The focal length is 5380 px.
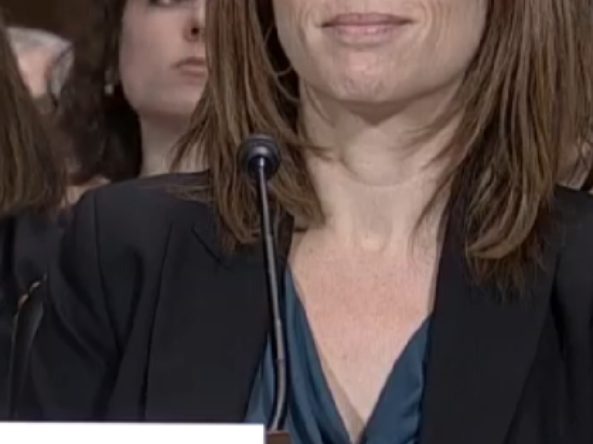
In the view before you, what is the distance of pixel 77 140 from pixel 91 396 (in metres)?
3.08

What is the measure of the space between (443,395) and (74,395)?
399 mm

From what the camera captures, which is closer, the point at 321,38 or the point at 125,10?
the point at 321,38

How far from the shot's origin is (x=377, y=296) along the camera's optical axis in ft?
15.9

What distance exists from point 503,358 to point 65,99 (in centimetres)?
340

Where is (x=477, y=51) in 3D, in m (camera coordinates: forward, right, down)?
(5.02, 0.17, -0.16)

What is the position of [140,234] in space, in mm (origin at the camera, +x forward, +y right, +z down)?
(4889, -142, 11)

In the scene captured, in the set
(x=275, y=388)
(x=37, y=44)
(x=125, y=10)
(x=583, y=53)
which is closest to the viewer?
(x=275, y=388)

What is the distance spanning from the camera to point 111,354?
487 cm

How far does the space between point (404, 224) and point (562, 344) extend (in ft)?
0.87

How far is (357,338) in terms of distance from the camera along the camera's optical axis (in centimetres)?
478

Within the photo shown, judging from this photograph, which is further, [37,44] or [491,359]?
[37,44]

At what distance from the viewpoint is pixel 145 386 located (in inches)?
187

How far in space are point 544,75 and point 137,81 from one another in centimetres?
265

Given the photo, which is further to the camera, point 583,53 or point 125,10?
point 125,10

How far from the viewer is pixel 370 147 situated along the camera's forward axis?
196 inches

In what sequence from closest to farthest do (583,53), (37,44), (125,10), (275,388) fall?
(275,388) < (583,53) < (125,10) < (37,44)

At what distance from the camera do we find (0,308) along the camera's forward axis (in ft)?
20.9

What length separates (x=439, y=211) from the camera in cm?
495

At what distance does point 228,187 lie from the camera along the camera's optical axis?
192 inches

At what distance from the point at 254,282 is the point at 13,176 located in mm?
1918

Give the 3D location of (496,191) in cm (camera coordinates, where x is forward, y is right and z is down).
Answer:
(488, 18, -3)

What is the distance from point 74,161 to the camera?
7.88 meters
